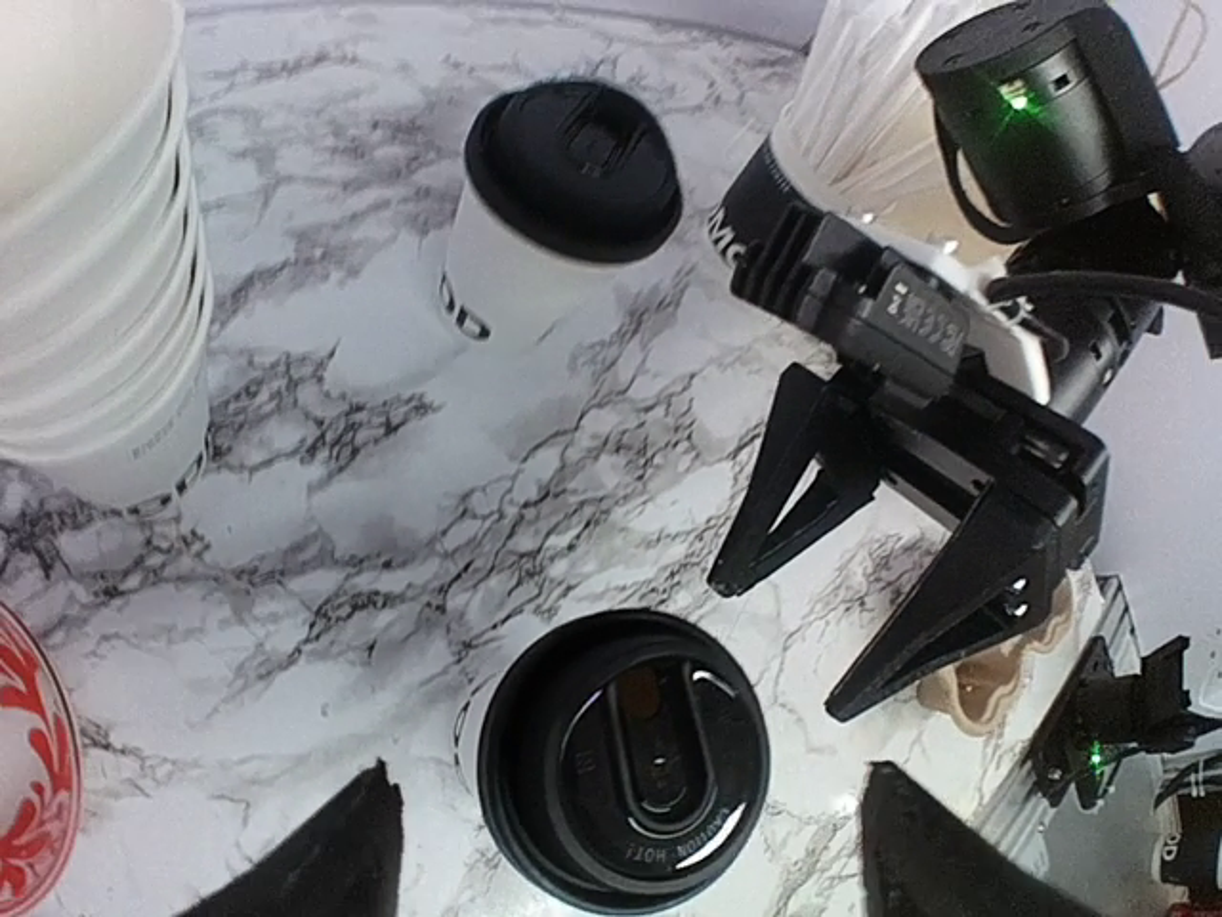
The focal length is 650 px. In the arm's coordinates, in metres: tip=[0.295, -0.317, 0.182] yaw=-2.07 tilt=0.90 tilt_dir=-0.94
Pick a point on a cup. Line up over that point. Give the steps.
Cup: at (569, 199)
Going straight down, the gripper lands at: (511, 770)
Error right in the picture ≈ 0.010 m
Error up in the picture ≈ 0.178 m
Picture right, in the arm's axes = (cos(yaw), sin(yaw)) = (cos(-2.07), sin(-2.07)) = (-0.479, -0.878)
Picture up, in the arm's axes = (-sin(yaw), cos(yaw)) = (0.878, -0.479)
Move = error right × picture right + error up × picture up = 0.010 × (-0.479, -0.878) + 0.178 × (0.878, -0.479) = (0.151, -0.094) m
Target = tip + move = (0.295, -0.317) + (0.151, -0.094) = (0.446, -0.411) m
Distance to move = √(0.151² + (-0.094)²) = 0.178 m
Lined up to begin with (within 0.02 m)? 0.178 ≥ 0.02, so no
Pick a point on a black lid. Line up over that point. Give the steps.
Black lid: at (569, 161)
Going straight down, the gripper lands at: (511, 770)
Error right in the picture ≈ 0.008 m
Error up in the picture ≈ 0.196 m
Picture right, in the arm's axes = (cos(yaw), sin(yaw)) = (cos(-2.07), sin(-2.07)) = (-0.479, -0.878)
Picture up, in the arm's axes = (-sin(yaw), cos(yaw)) = (0.878, -0.479)
Move = error right × picture right + error up × picture up = 0.008 × (-0.479, -0.878) + 0.196 × (0.878, -0.479) = (0.168, -0.101) m
Target = tip + move = (0.295, -0.317) + (0.168, -0.101) = (0.463, -0.418) m
Distance to move = √(0.168² + (-0.101)²) = 0.196 m
Lined up to begin with (within 0.02 m)? 0.196 ≥ 0.02, so no
